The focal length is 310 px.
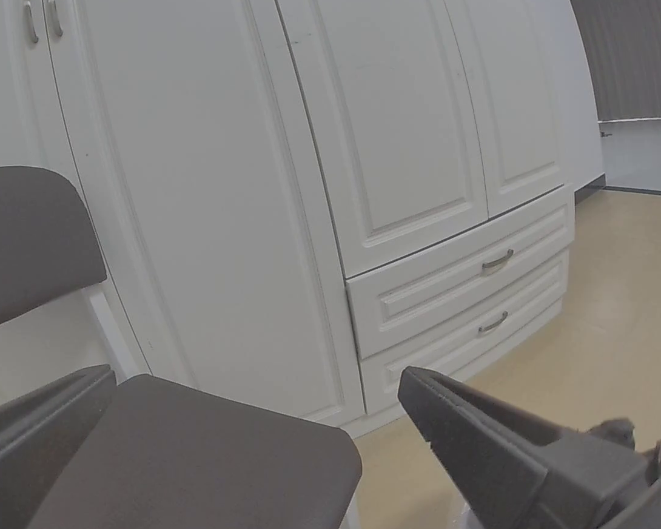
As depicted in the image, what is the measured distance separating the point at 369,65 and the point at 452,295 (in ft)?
1.69

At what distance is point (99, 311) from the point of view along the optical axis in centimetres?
39.3

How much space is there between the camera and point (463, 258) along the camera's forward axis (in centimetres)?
70.9

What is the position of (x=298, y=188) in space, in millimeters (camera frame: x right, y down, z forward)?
(-53, -129, 527)

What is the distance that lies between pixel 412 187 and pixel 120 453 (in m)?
0.64

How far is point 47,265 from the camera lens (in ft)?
1.01

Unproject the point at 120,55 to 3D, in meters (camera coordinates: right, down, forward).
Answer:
(-0.315, -0.324, 0.347)

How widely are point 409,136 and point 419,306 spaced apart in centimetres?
35.2

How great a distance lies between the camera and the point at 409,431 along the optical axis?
77.0 centimetres

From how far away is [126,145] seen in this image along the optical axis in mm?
393

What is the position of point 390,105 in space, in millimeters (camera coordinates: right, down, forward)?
(124, -296, 558)

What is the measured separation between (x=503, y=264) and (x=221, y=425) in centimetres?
73.1

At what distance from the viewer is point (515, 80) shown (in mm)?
684

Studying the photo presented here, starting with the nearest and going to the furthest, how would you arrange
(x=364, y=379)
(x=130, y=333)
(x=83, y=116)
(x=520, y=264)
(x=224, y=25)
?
(x=83, y=116) → (x=224, y=25) → (x=130, y=333) → (x=364, y=379) → (x=520, y=264)

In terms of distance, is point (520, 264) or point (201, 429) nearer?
point (201, 429)

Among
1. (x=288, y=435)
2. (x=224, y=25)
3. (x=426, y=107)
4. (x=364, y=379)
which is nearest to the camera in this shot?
(x=288, y=435)

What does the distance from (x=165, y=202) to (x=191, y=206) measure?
0.04 meters

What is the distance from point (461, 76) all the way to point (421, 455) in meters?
0.85

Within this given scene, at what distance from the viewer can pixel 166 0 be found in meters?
0.35

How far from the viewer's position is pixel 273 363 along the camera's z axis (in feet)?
1.98

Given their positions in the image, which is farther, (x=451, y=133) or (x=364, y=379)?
(x=364, y=379)

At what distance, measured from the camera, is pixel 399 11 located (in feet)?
1.69

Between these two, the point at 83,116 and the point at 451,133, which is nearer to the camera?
the point at 83,116
